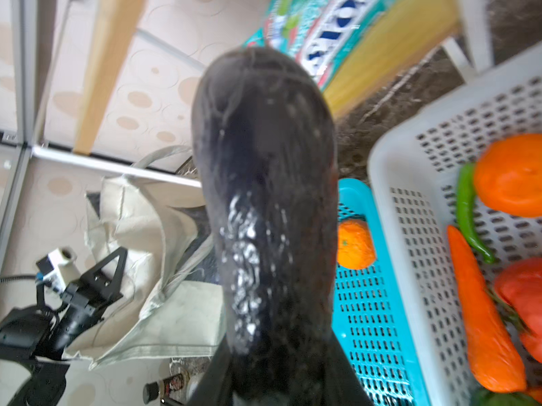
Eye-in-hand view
Question: Guess how far pixel 131,195 is from the lens.
A. 0.250m
B. 0.396m
Answer: B

Question: what depth is pixel 503,21 at
A. 0.117m
B. 0.174m
C. 0.259m
D. 0.385m
Answer: C

Question: Is pixel 203,377 in front of pixel 475,324, as seen from the camera?
A. No
B. Yes
Answer: B

Question: How far does the camera sit from pixel 455,364?
A. 0.333m
B. 0.197m
Answer: B

